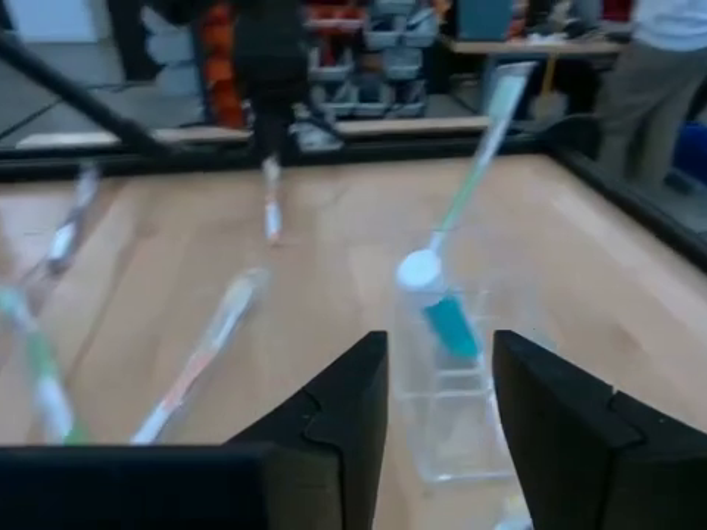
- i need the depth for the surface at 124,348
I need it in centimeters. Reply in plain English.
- Along the camera's viewing axis, the surface at 124,348 is 33.3 centimeters out.
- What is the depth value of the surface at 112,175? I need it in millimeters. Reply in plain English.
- The z-distance from the camera to the surface at 112,175 is 590 millimeters.
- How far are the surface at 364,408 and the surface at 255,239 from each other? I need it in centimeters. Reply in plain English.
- A string stretched from the surface at 364,408 to the surface at 255,239 would measure 39.9 centimeters.
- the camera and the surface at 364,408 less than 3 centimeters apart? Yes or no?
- No.
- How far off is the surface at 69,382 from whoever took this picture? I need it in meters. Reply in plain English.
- The camera is separated from the surface at 69,382 by 0.309 meters.
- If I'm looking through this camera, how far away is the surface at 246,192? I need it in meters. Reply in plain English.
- The surface at 246,192 appears at a camera distance of 0.548 meters.
